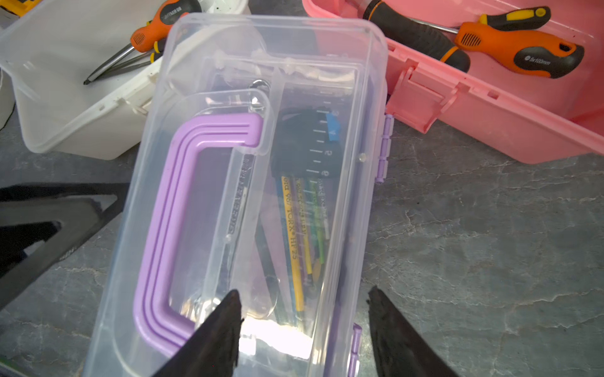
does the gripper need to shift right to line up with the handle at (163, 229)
No
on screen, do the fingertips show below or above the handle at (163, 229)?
Below
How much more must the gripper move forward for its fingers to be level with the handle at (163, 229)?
1.3 in
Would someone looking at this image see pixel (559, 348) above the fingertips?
No
